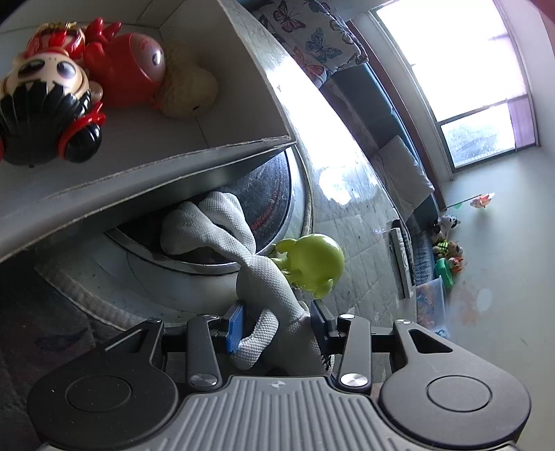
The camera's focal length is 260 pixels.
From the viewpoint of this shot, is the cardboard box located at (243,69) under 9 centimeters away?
No.

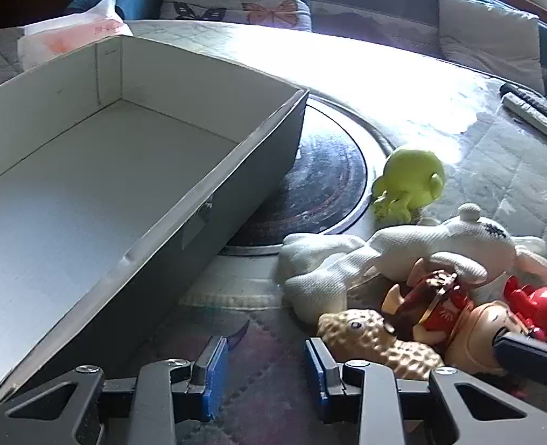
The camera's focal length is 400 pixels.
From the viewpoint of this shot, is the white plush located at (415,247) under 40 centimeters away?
Yes.

